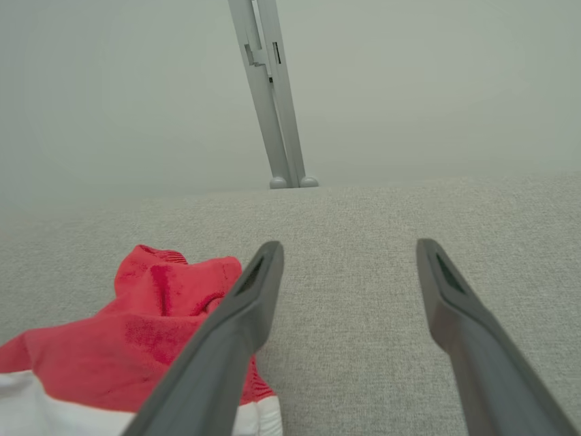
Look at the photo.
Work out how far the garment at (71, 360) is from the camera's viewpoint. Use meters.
0.146 m
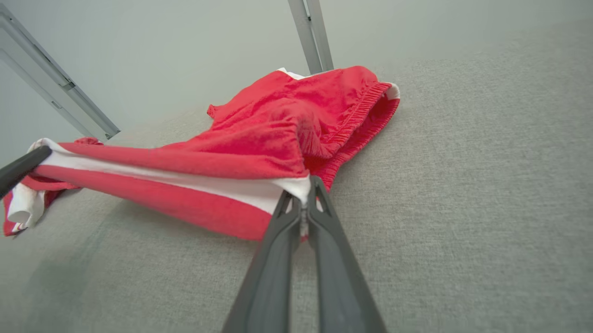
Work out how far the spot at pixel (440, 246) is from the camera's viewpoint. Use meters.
0.139 m
